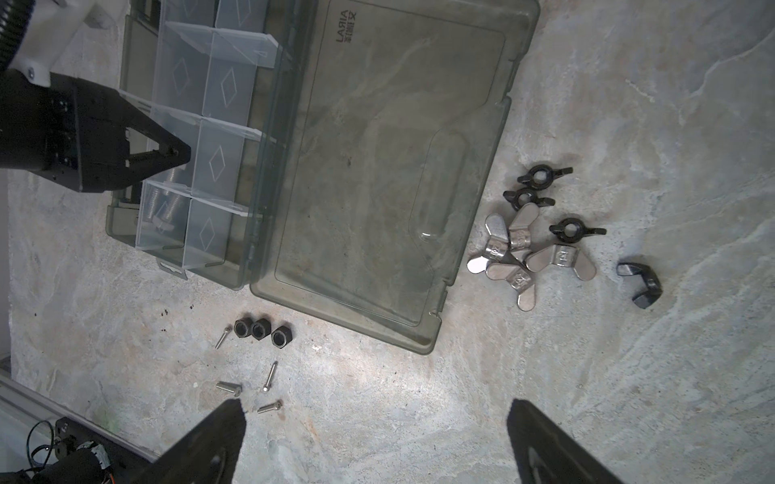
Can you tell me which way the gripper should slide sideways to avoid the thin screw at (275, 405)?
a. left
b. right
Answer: b
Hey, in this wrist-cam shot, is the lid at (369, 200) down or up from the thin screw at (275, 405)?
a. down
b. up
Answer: b
